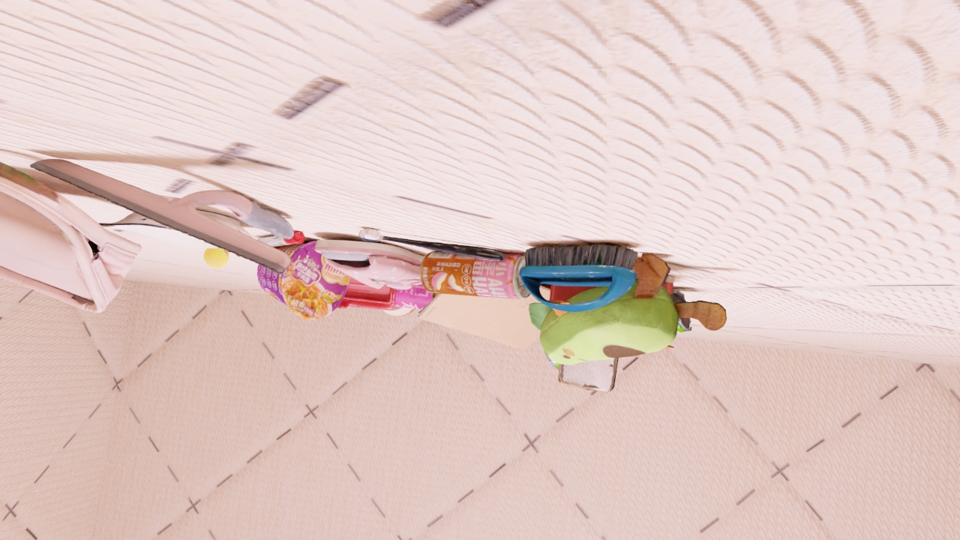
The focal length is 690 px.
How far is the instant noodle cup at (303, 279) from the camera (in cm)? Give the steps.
Opposite edges: (281, 247), (337, 307)
Real size parallel to the image plane: about 11.9 cm
Size in pixels = sqrt((337 - 281)^2 + (307 - 247)^2) = 82 px
Distance from the camera = focal length * real size / size in pixels = 690 * 11.9 / 82 = 100.1 cm
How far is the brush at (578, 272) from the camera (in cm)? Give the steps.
Opposite edges: (520, 278), (636, 275)
Real size parallel to the image plane: about 12.6 cm
Size in pixels = sqrt((636 - 520)^2 + (278 - 275)^2) = 116 px
Distance from the camera = focal length * real size / size in pixels = 690 * 12.6 / 116 = 74.9 cm
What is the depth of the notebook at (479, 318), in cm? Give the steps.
Opposite edges: (420, 319), (531, 321)
Real size parallel to the image plane: about 17.6 cm
Size in pixels = sqrt((531 - 420)^2 + (321 - 319)^2) = 111 px
Distance from the camera = focal length * real size / size in pixels = 690 * 17.6 / 111 = 109.4 cm
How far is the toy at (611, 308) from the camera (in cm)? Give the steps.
Opposite edges: (531, 320), (722, 306)
Real size parallel to the image plane: about 23.7 cm
Size in pixels = sqrt((722 - 531)^2 + (320 - 306)^2) = 192 px
Distance from the camera = focal length * real size / size in pixels = 690 * 23.7 / 192 = 85.2 cm
